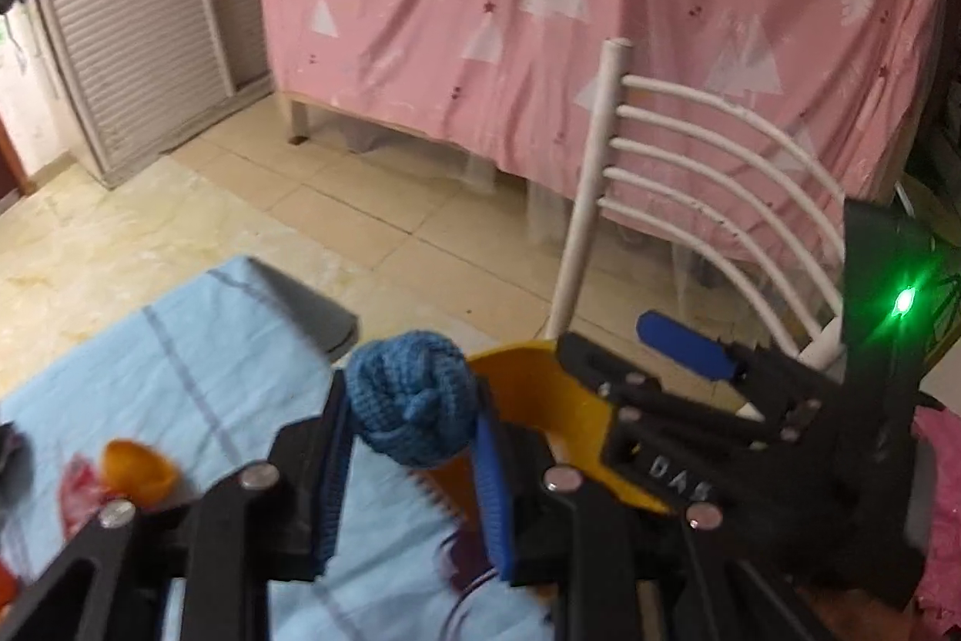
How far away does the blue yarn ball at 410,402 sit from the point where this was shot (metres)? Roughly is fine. 0.10m
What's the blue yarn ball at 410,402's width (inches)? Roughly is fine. 1in
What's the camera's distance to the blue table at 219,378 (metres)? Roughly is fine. 0.27m
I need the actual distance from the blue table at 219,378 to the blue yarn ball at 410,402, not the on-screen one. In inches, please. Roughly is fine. 8in
